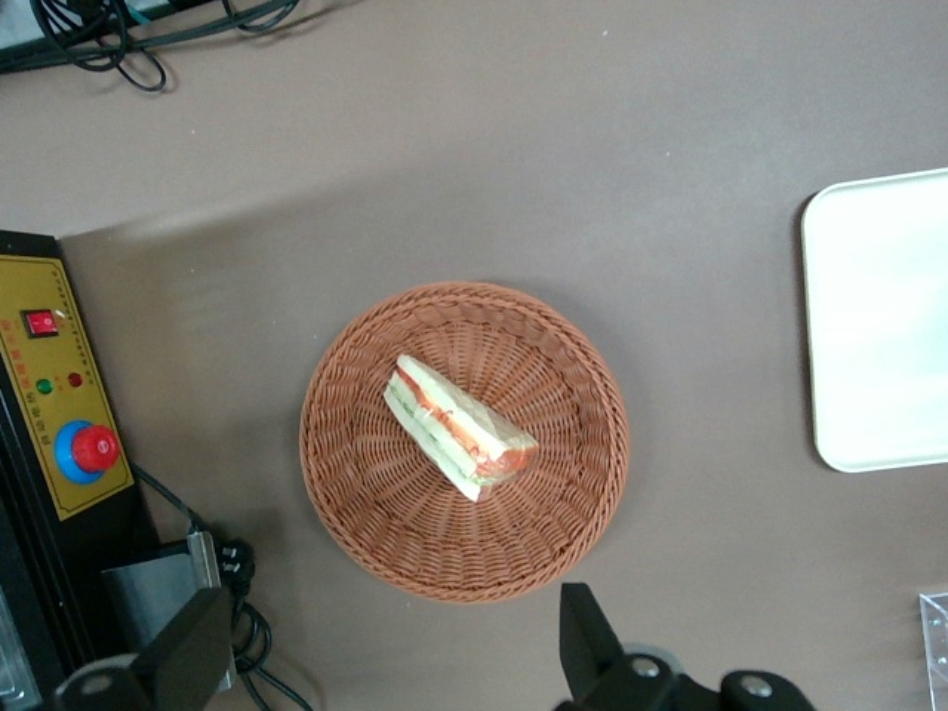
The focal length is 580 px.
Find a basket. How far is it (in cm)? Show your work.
Location: (396, 514)
Endpoints: (301, 442), (627, 442)
Size in pixels = 627 - 301 = 326 px
Real size ≈ 29.2 cm
Depth = focal length · real size / size in pixels = 580 · 29.2 / 326 = 52.0 cm
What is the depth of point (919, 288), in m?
0.520
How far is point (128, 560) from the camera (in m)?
0.519
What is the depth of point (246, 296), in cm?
56.4
